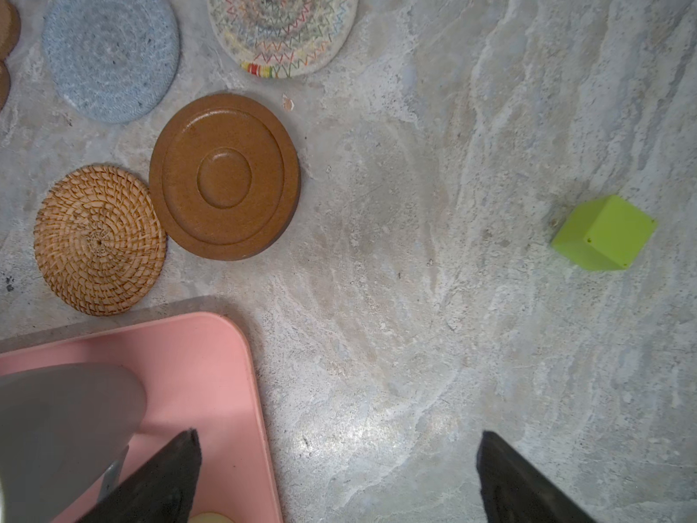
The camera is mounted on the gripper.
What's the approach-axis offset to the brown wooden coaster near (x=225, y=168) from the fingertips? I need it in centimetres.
The brown wooden coaster near (x=225, y=168) is 15.9 cm ahead.
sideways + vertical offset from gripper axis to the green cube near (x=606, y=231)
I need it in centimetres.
Aligning the claw with the green cube near (x=606, y=231) in the tool frame takes 15.4 cm right and 3.5 cm up.
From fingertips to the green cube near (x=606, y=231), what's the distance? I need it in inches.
Something like 7.3 in.
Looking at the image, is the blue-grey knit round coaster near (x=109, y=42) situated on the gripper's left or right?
From what I can see, left.
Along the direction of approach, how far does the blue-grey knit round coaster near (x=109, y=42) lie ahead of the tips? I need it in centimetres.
Still 21.0 cm.
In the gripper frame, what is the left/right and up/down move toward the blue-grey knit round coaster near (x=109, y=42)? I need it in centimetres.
The in-plane displacement from the gripper axis to the blue-grey knit round coaster near (x=109, y=42) amounts to 17.3 cm left and 13.7 cm up.
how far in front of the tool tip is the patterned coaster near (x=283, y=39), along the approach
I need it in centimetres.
19.0 cm.
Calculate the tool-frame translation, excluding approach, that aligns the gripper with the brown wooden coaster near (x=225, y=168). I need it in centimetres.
To line the gripper up with the brown wooden coaster near (x=225, y=168) in its own frame, it should move 8.0 cm left and 5.8 cm up.
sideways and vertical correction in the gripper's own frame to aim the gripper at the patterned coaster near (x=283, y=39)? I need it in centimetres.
In the gripper frame, pointing the fingers straight at the patterned coaster near (x=283, y=39) calls for a shift of 3.7 cm left and 13.5 cm up.
